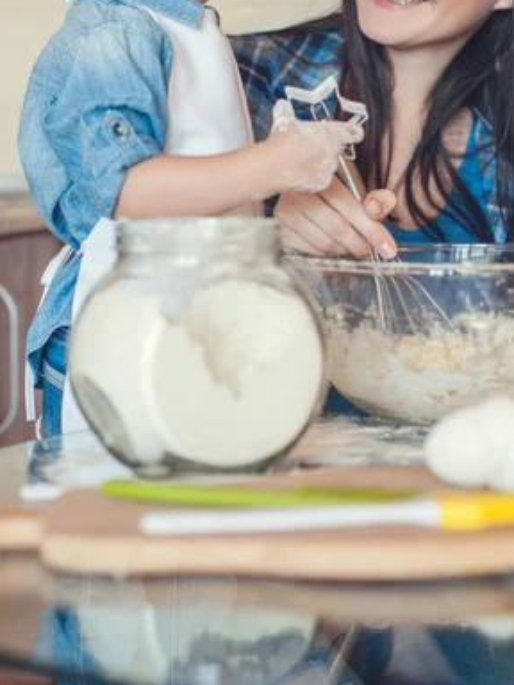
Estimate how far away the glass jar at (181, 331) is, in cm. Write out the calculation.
Opposite edges: (67, 352), (326, 352)
Physical size ~ 13.5 cm
Apparent size = 326 - 67 = 259 px
Focal length ~ 1420 px
Depth = focal length * physical size / apparent size = 1420 * 13.5 / 259 = 74.0 cm
